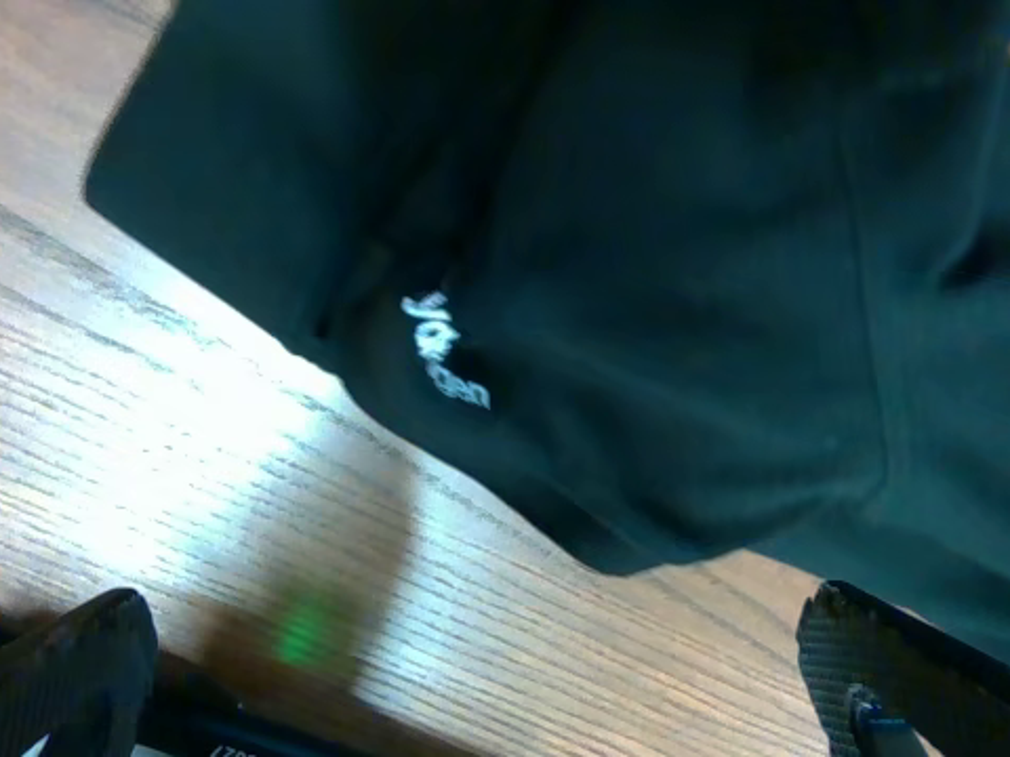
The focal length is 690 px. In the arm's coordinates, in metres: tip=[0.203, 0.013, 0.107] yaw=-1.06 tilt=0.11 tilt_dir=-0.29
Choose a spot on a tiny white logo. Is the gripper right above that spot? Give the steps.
Tiny white logo: pixel (434, 335)
Where the gripper would land: (445, 353)
Error right in the picture: about -0.002 m
Error up in the picture: about 0.006 m
Picture right, in the arm's axes = (cos(yaw), sin(yaw)) = (cos(-1.06), sin(-1.06)) = (0.489, -0.872)
Picture up, in the arm's axes = (-sin(yaw), cos(yaw)) = (0.872, 0.489)
Move = error right * picture right + error up * picture up = -0.002 * (0.489, -0.872) + 0.006 * (0.872, 0.489) = (0.004, 0.005) m
Target = tip + move = (0.203, 0.013) + (0.004, 0.005) = (0.207, 0.018) m
Length of the move = sqrt(0.004^2 + 0.005^2) = 0.006 m
Lined up (within 0.02 m)? 0.006 < 0.02, so yes
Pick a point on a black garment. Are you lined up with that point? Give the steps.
Black garment: pixel (771, 232)
Where the gripper would land: (445, 353)
Error right in the picture: about 0.093 m
Error up in the picture: about 0.035 m
Picture right, in the arm's axes = (cos(yaw), sin(yaw)) = (cos(-1.06), sin(-1.06)) = (0.489, -0.872)
Picture up, in the arm's axes = (-sin(yaw), cos(yaw)) = (0.872, 0.489)
Move = error right * picture right + error up * picture up = 0.093 * (0.489, -0.872) + 0.035 * (0.872, 0.489) = (0.076, -0.064) m
Target = tip + move = (0.203, 0.013) + (0.076, -0.064) = (0.279, -0.051) m
Length of the move = sqrt(0.076^2 + (-0.064)^2) = 0.099 m
Lined up (within 0.02 m)? 0.099 >= 0.02, so no
